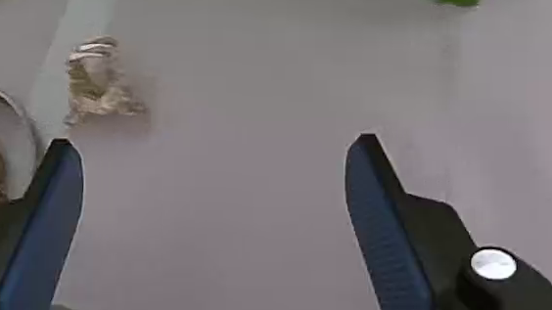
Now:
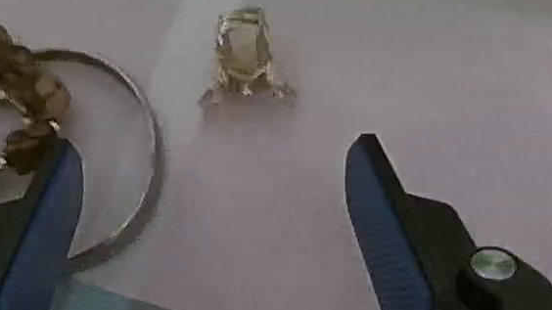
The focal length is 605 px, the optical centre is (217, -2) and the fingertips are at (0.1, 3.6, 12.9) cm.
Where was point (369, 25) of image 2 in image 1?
[222, 48]
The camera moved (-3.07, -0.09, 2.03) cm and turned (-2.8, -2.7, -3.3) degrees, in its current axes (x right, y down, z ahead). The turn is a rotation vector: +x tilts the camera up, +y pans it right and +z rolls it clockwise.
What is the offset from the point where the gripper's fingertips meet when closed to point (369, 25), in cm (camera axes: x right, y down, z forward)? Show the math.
Match in image 1: (222, 48)
Lens distortion: small
Corrected for the turn = (222, 48) rotated by (2.8, 2.7, 3.3) degrees = (248, 19)
Disparity in x = 248 − 369 = -121 px
Pixels from centre = 248 − 217 = 31 px
Depth = (focal length × move right − pixels from centre × move ahead) ÷ disparity = (605 × (-3.07) − 31 × 2.03) ÷ (-121) = (-1857.35 − 62.93) ÷ (-121) = -1920.28 ÷ (-121) = 15.9 cm
Right of the camera = (x − centre x) × depth ÷ focal length = (369 − 217) × 15.9 ÷ 605 = 4.0 cm
Down from the camera = (y − centre y) × depth ÷ focal length = (25 − (-2)) × 15.9 ÷ 605 = 0.7 cm
From the fingertips = (right, down, depth) − fingertips = (4.0, 0.7, 15.9) − (0.1, 3.6, 12.9) = (3.9, -2.9, 3.0) cm
Between the fingers? no
